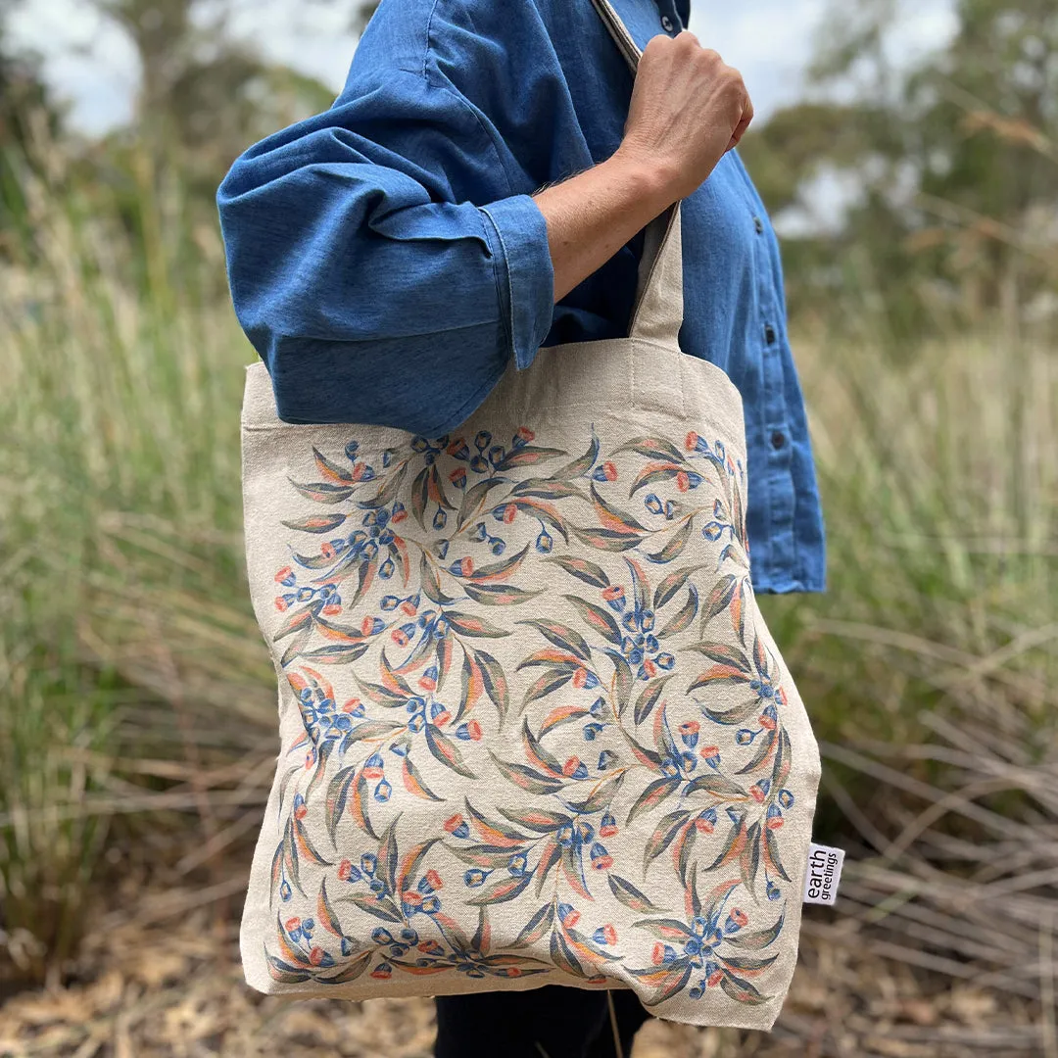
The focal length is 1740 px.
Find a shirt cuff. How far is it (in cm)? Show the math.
Pixel: (520, 273)
Endpoints: (514, 195), (531, 361)
Span in the image = sqrt((531 - 514)**2 + (361 - 195)**2) = 167 px
Actual span ~ 11.5 cm
Depth = focal length * actual span / span in the image = 1740 * 11.5 / 167 = 119.8 cm
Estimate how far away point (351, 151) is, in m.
1.19
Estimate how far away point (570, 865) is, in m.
1.26
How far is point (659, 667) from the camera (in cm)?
127.2
